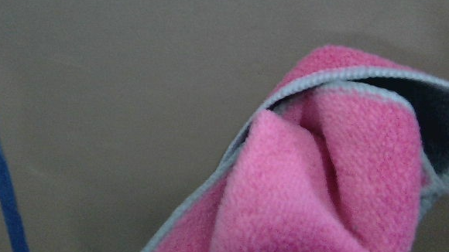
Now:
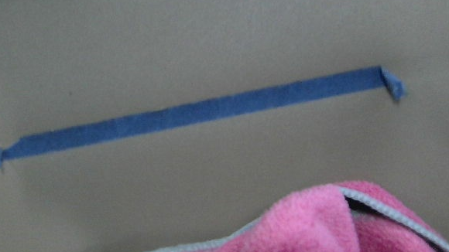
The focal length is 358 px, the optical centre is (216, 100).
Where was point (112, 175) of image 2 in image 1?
out of view
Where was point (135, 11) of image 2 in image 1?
out of view
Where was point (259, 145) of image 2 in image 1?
out of view
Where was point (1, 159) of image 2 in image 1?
out of view
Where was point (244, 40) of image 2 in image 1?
out of view
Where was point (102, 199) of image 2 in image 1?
out of view
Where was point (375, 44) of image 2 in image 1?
out of view
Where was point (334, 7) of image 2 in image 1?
out of view
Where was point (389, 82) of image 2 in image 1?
out of view
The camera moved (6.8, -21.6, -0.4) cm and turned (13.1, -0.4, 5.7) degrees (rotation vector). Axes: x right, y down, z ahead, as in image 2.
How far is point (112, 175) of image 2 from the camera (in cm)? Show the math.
Match in image 1: out of view, so can't triangulate
Estimated depth ≈ 16.4 cm
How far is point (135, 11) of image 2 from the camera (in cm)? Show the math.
Match in image 1: out of view, so can't triangulate
Estimated depth ≈ 16.1 cm
